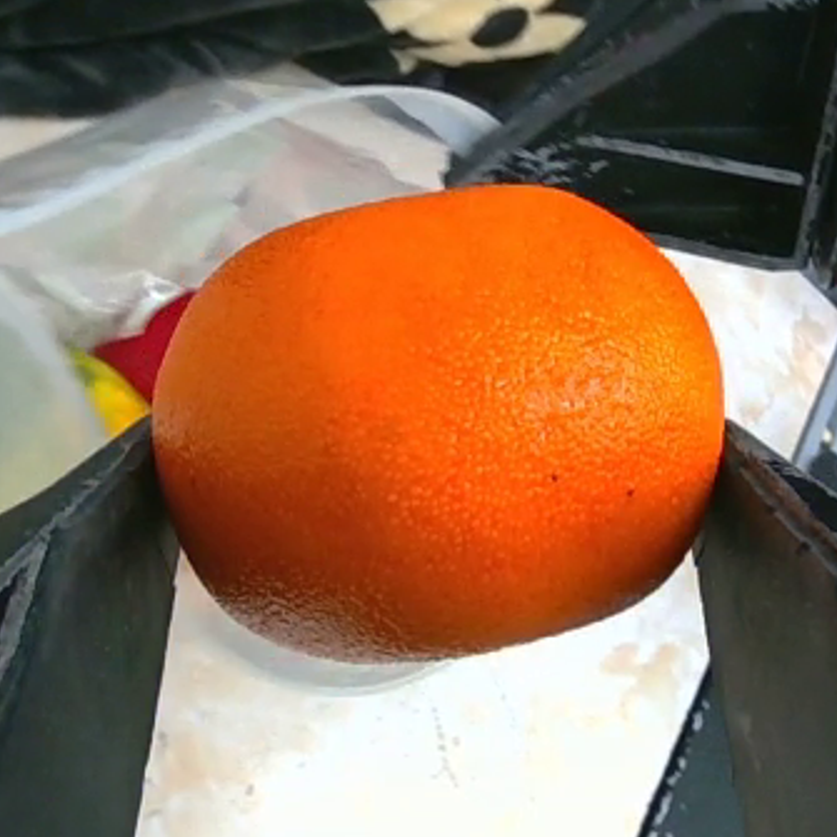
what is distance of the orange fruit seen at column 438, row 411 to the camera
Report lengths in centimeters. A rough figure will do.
The camera is 11 centimeters from the orange fruit seen at column 438, row 411.
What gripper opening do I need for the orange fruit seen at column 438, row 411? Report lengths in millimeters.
Something like 70 millimeters.
